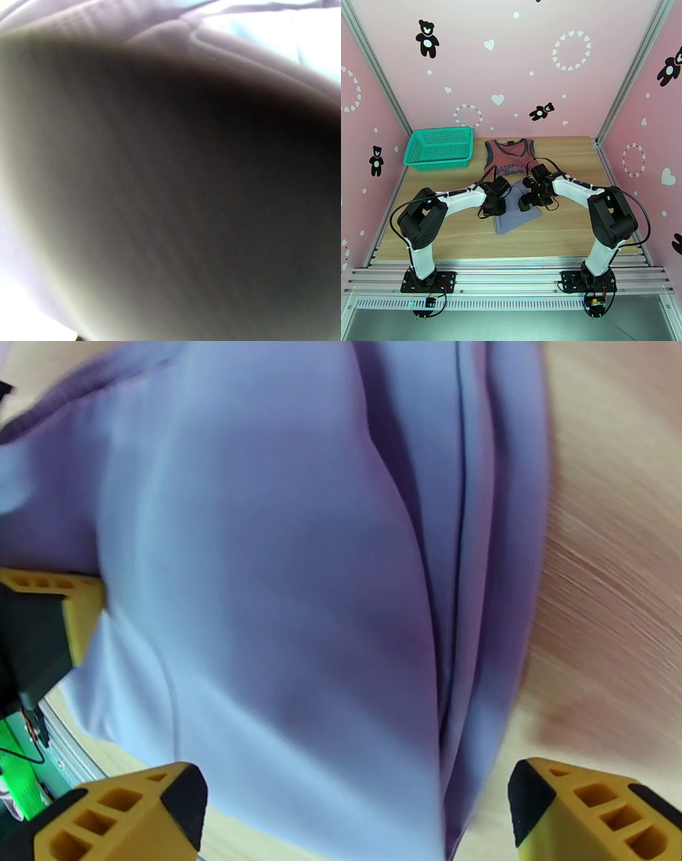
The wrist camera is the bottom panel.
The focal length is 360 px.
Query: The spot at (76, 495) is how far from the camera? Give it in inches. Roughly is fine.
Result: 5
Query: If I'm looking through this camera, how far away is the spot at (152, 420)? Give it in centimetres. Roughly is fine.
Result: 11
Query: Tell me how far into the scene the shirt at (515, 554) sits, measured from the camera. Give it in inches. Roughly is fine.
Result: 3
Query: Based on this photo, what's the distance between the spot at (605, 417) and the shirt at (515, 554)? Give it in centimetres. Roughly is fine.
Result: 5
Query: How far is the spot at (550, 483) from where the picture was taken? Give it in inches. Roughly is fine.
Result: 3
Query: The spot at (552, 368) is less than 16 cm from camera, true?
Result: yes
